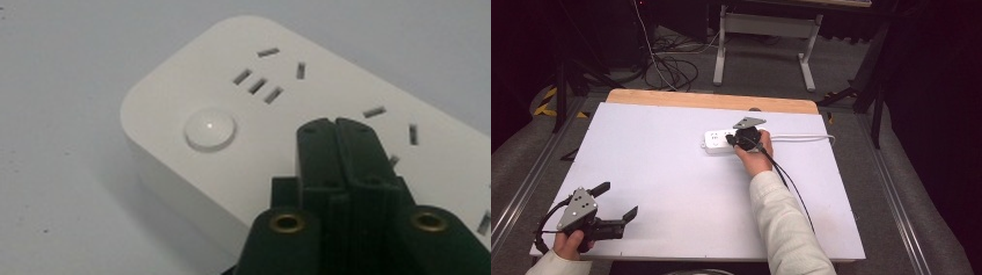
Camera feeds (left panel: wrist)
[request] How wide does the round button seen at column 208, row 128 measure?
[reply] 1.5 centimeters
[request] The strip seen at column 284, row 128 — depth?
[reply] 12.6 centimeters
